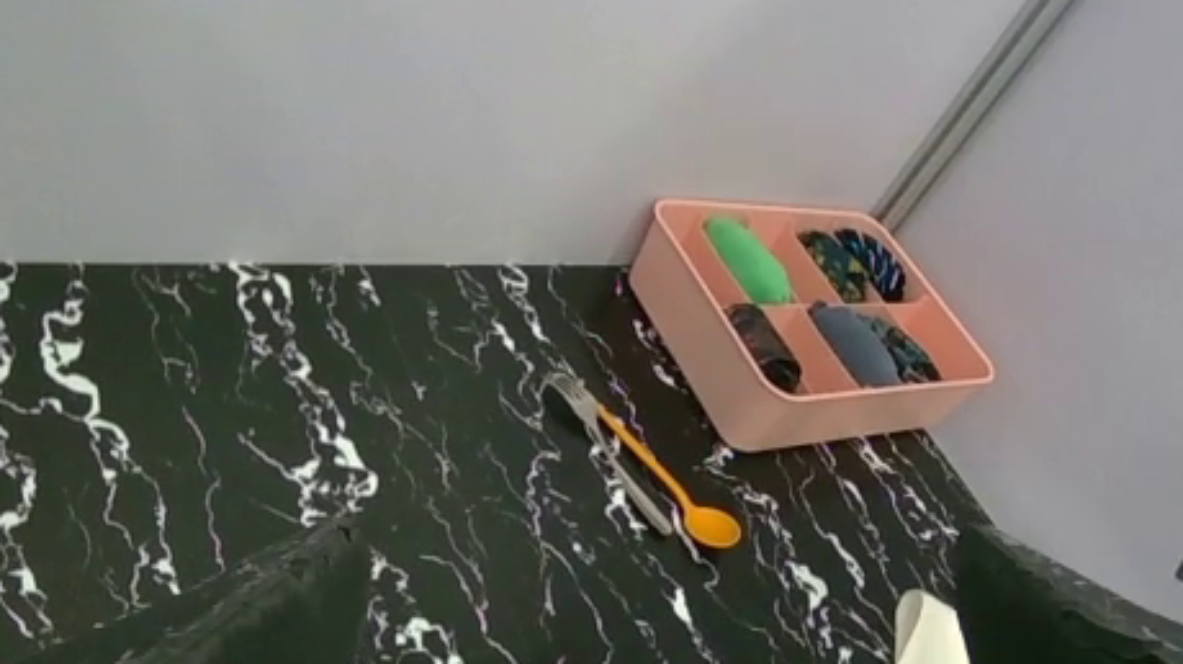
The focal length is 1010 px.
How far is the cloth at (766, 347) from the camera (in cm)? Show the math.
Real size ≈ 8.6 cm
Opposite edges: (737, 303), (794, 389)
Size in pixels = sqrt((794 - 737)^2 + (389 - 303)^2) = 103 px
Distance = focal length * real size / size in pixels = 1010 * 8.6 / 103 = 84.3 cm
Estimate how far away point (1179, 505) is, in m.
0.869
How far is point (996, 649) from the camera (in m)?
0.132
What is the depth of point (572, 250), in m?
0.898
